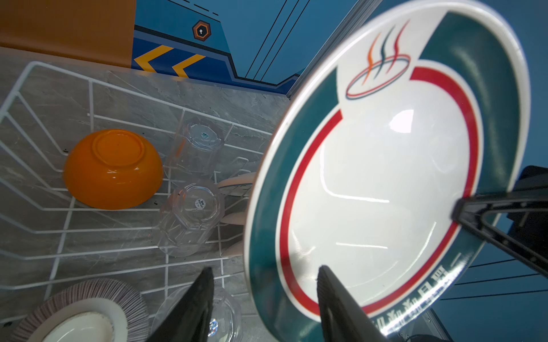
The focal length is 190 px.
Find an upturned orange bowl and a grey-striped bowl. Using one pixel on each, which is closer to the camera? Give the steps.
Upturned orange bowl: at (112, 169), depth ~ 24.2 cm
Grey-striped bowl: at (80, 311), depth ~ 17.1 cm
Comparison: 17.1 < 24.2
Closer: grey-striped bowl
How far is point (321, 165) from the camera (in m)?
0.085
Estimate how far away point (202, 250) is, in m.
0.324
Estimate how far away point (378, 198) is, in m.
0.112
